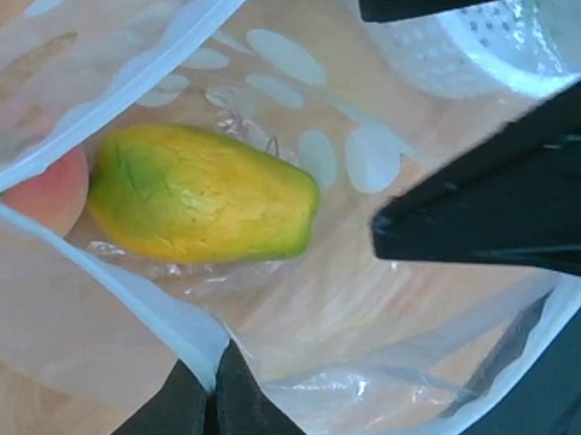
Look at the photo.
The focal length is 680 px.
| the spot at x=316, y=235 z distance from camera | 37.6 centimetres. |
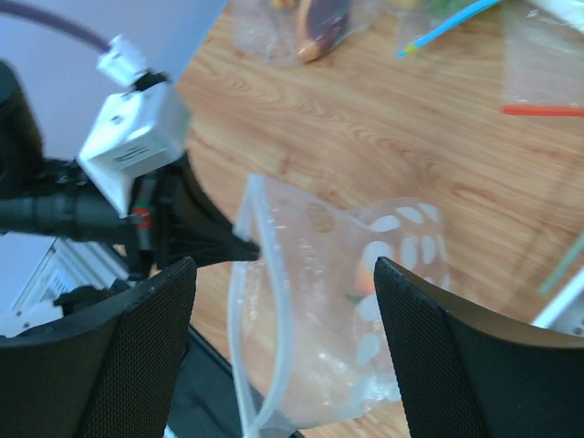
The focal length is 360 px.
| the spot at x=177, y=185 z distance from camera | 22.7 centimetres. |
